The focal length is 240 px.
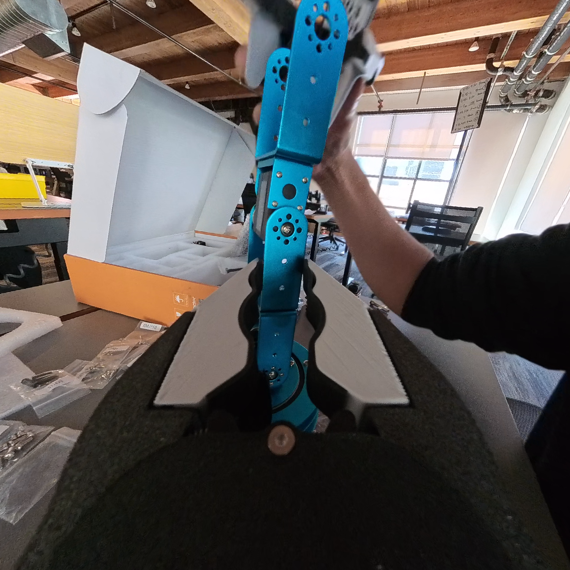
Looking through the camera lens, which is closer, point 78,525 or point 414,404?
point 78,525

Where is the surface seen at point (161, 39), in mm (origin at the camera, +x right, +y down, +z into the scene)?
(-2051, -4085, 3977)

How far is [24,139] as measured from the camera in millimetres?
838

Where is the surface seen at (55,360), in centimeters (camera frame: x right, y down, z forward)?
(-27.4, 9.0, 28.6)

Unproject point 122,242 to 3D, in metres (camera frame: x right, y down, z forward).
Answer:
(-0.324, -0.084, 0.477)

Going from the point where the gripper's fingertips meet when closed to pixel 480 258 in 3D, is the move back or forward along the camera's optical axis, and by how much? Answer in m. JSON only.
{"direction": "forward", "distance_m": 0.123}

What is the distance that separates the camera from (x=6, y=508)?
0.526 ft

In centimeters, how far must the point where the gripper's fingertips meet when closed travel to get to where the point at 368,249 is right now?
21.3

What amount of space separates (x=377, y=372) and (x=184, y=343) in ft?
0.20

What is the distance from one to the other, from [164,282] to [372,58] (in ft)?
1.08

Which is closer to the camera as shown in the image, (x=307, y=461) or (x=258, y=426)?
(x=307, y=461)

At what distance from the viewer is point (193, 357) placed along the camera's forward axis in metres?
0.07

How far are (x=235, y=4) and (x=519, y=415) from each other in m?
4.32

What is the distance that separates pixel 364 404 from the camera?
0.205 feet

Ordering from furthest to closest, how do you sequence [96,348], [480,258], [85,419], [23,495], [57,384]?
[96,348] → [480,258] → [57,384] → [85,419] → [23,495]

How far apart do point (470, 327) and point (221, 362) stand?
12.63 inches

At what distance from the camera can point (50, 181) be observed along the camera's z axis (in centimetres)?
261.5

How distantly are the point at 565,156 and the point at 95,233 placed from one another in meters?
5.38

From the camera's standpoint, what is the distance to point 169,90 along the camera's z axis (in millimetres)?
333

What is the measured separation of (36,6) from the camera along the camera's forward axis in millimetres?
2643

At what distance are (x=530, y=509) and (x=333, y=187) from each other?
0.35 meters

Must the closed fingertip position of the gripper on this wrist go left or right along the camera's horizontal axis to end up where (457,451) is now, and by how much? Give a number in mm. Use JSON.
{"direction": "right", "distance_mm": 39}

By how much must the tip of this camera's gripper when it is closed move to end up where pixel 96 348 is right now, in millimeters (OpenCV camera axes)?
(-247, 98, 161)

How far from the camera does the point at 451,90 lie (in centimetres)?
459.8

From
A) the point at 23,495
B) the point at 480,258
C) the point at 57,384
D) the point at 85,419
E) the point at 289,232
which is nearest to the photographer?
the point at 289,232

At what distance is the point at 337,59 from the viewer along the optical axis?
0.11 metres

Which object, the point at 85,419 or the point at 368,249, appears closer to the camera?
the point at 85,419
